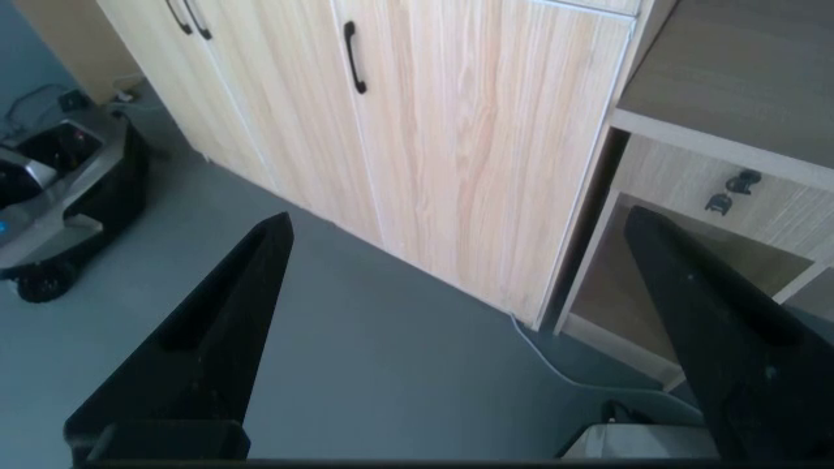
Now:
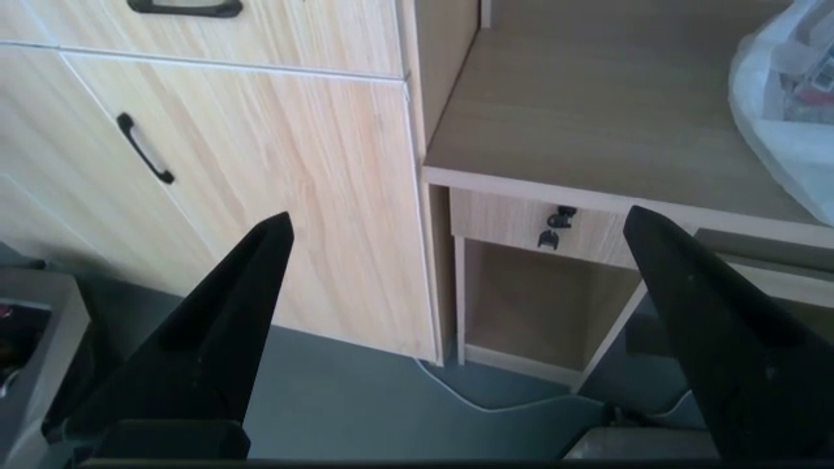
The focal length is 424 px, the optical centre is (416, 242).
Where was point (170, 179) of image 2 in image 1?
[363, 89]
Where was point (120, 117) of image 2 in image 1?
[347, 24]
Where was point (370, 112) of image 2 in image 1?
[587, 46]
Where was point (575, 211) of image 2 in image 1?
[760, 178]
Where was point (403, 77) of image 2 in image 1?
[635, 14]
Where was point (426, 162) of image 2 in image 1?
[619, 106]
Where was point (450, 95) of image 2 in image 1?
[647, 53]
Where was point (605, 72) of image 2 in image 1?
[820, 55]
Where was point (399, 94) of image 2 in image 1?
[624, 31]
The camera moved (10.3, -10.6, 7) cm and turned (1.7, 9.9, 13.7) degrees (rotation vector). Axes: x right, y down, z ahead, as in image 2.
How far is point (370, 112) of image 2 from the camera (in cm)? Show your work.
Match in image 1: (587, 46)
Lens distortion: small
Without the rotation = (587, 46) rotated by (-1.7, -9.9, -13.7) degrees = (460, 45)
Parallax in x = 460 - 370 = 90 px
Pixels from centre = 460 - 416 = 44 px
Depth = (focal length · move right - pixels from centre · move ahead) / parallax = (424 · 10.3 - 44 · 7) / 90 = (4367.2 - 308) / 90 = 4059.2 / 90 = 45.1 cm
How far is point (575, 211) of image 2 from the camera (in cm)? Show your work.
Match in image 1: (760, 178)
Lens distortion: small
Without the rotation = (760, 178) rotated by (-1.7, -9.9, -13.7) degrees = (632, 134)
Parallax in y = 134 - 211 = -77 px
Pixels from centre = 134 - 242 = -108 px
Depth = (focal length · move down - pixels from centre · move ahead) / parallax = (424 · (-10.6) - (-108) · 7) / (-77) = (-4494.4 - (-756)) / (-77) = -3738.4 / (-77) = 48.6 cm
